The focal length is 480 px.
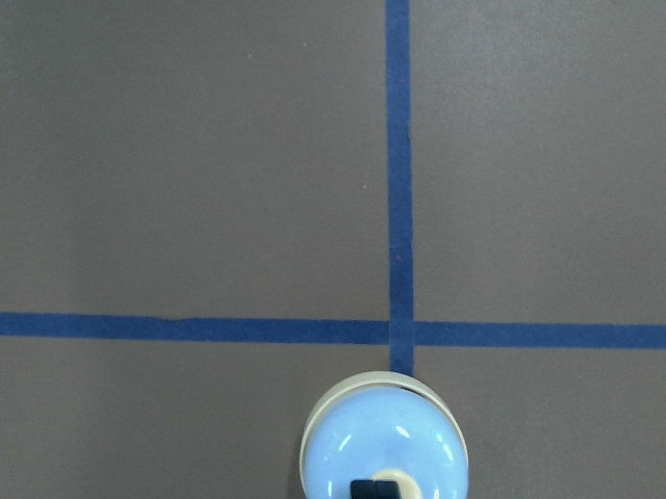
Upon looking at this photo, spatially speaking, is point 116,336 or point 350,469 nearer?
point 350,469

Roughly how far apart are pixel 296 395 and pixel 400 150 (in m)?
0.112

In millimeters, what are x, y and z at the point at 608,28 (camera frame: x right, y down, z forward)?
(116, -92, 201)

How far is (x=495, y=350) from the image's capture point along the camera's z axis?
0.651ft

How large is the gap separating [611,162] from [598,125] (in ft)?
0.054

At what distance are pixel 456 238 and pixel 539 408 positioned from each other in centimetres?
7.8

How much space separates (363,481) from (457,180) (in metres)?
0.121

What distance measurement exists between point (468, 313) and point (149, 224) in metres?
0.140

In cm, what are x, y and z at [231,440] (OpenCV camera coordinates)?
(-4.2, 8.1, 20.0)

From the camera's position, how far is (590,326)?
0.198 metres

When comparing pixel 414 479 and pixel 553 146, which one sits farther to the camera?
pixel 553 146

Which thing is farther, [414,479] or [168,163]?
[168,163]

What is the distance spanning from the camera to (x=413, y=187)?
201 millimetres

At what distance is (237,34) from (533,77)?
0.414ft

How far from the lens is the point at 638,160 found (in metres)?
0.200

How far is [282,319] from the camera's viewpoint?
0.201 m

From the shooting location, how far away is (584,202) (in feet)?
0.655

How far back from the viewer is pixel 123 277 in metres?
0.204

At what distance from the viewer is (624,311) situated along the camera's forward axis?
198 millimetres

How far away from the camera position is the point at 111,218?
20.4 centimetres

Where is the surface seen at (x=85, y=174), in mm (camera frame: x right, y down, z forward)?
(-106, -32, 205)
